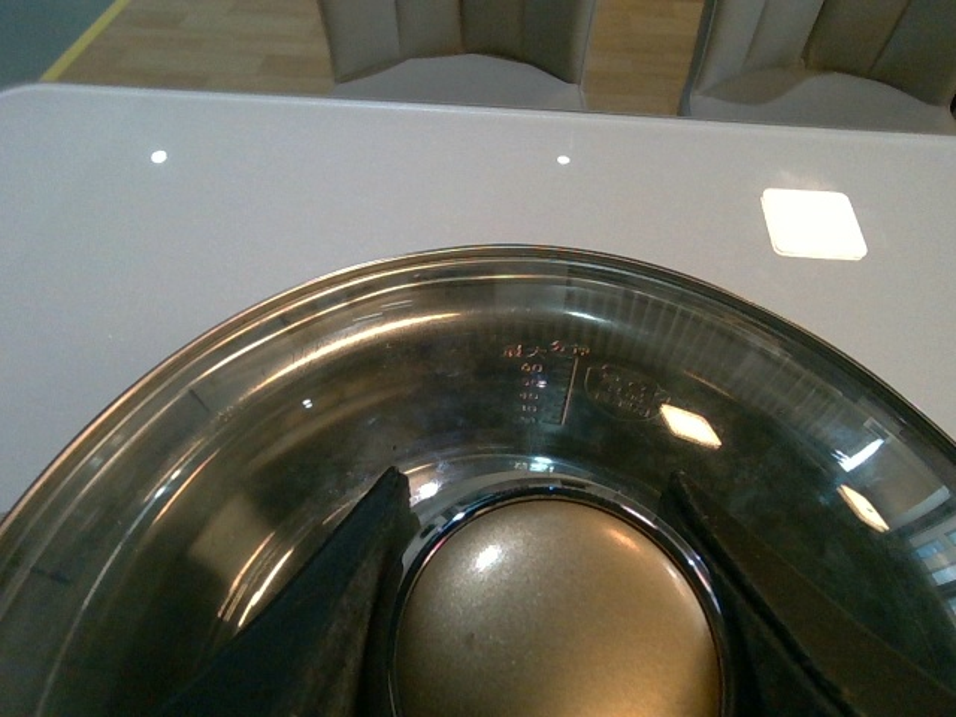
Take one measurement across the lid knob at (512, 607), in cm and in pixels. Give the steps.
Actual size ≈ 4.0 cm
Edge pixels: (405, 607), (708, 607)
Size in the image = 708 - 405 = 303 px
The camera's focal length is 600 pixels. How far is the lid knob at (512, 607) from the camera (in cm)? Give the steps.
Distance = focal length × actual size / size in the image = 600 × 4.0 / 303 = 7.9 cm
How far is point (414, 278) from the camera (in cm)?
17.9
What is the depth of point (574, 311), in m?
0.18
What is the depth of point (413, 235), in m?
0.41
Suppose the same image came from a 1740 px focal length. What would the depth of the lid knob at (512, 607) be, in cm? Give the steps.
Distance = focal length × actual size / size in the image = 1740 × 4.0 / 303 = 23.0 cm
